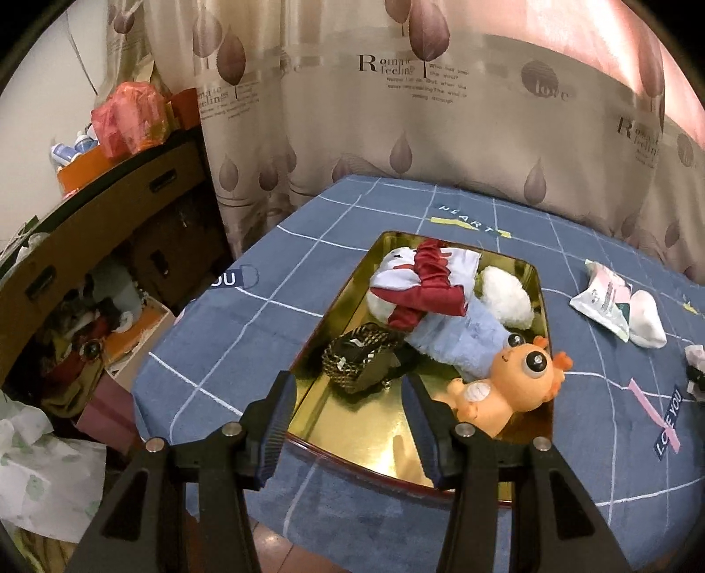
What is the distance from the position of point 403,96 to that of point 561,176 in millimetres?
347

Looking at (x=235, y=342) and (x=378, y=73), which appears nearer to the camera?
(x=235, y=342)

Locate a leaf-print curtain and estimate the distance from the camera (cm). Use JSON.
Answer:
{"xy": [396, 110], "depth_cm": 42.7}

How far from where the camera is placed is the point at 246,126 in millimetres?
503

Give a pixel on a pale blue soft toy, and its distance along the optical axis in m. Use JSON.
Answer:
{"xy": [458, 339], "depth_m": 0.188}

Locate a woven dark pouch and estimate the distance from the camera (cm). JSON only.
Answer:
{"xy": [361, 362], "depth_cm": 19.8}

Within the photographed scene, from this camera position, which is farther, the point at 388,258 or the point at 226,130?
the point at 226,130

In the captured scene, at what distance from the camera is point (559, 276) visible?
290 mm

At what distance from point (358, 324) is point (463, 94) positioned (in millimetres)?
443

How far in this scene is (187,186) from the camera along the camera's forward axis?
623 millimetres

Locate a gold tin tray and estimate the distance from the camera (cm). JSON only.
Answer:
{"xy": [334, 423], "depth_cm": 18.5}

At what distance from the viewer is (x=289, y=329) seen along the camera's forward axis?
0.259m

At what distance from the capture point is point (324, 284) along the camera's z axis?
305mm

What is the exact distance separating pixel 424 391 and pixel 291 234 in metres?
0.329

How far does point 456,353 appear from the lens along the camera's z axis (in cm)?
18.5

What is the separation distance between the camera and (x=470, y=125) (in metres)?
0.381

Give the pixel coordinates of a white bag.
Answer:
[40,476]

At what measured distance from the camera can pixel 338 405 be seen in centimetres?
19.6

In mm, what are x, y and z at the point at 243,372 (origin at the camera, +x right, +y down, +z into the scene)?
(-92, 61, 223)

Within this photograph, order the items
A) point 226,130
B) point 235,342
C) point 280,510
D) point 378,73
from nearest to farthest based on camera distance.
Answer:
1. point 280,510
2. point 235,342
3. point 378,73
4. point 226,130

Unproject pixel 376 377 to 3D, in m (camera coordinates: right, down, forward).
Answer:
(0.020, 0.053, 0.191)

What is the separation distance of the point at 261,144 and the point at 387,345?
62.7 centimetres

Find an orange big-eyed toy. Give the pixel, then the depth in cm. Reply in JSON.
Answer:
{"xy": [510, 378], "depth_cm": 14.2}
